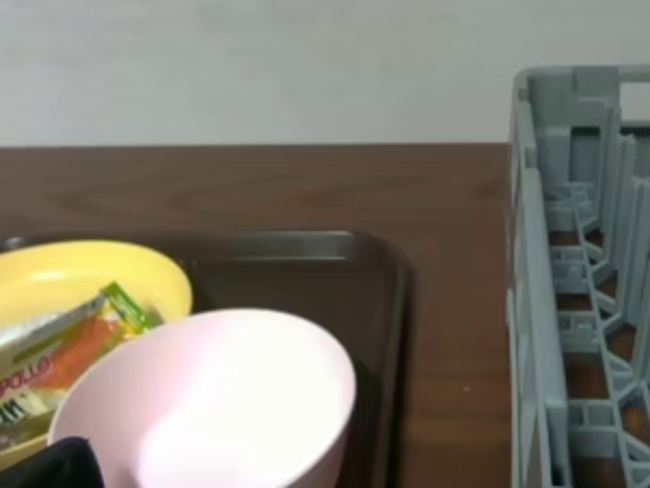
Of the two, the spot at x=646, y=57 and the spot at x=551, y=450, which one is farther back?

spot at x=646, y=57

Along the viewing direction, how far away is the spot at x=219, y=409 (metres)? Number only.

0.331

Judging from the image, how far is the spot at x=551, y=450 from the spot at x=646, y=57 (metres)? Number only.

0.441

Find the distance between the spot at x=219, y=409 and the spot at x=389, y=98. Report lengths in metres. Number only.

0.338

how far away is the spot at x=389, y=98 from the camera in this shot
Report lengths in metres. Number only.

0.585

